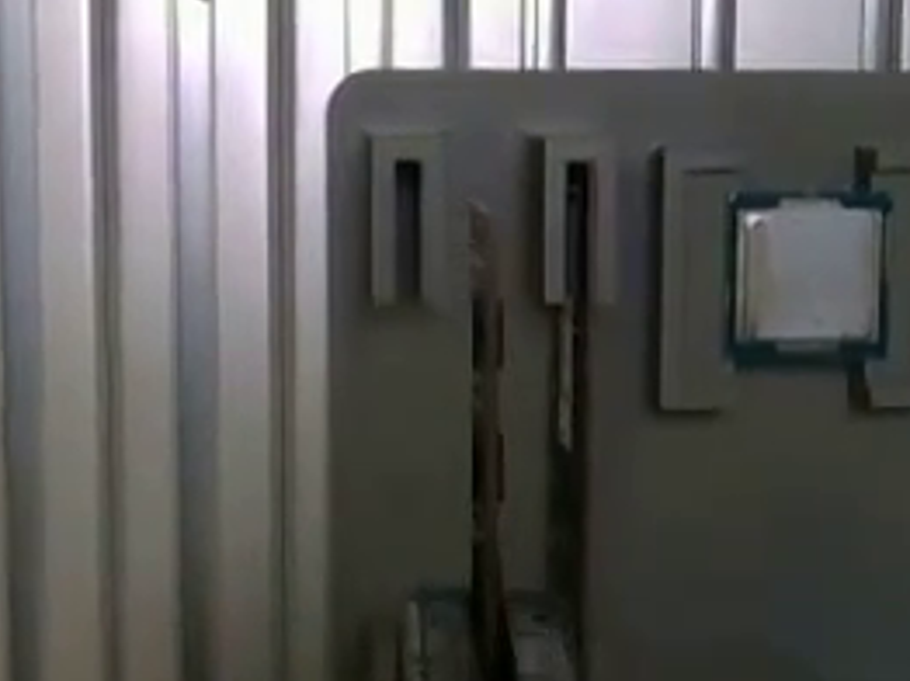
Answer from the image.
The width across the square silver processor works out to 0.032 m.
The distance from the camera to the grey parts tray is 0.316 m.
